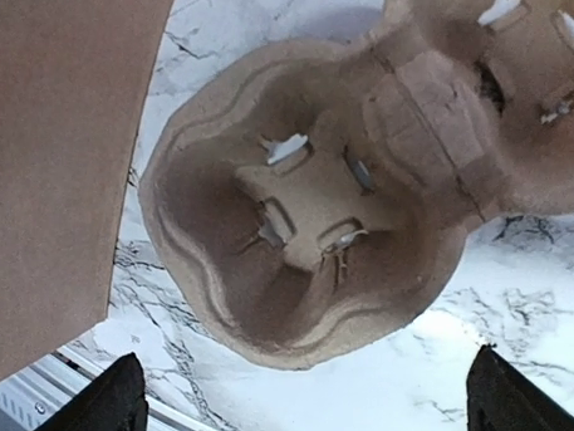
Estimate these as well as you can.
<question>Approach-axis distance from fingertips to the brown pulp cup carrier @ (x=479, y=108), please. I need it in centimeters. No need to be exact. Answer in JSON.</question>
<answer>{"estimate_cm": 6}</answer>
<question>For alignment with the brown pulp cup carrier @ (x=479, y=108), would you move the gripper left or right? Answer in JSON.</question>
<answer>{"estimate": "right"}</answer>
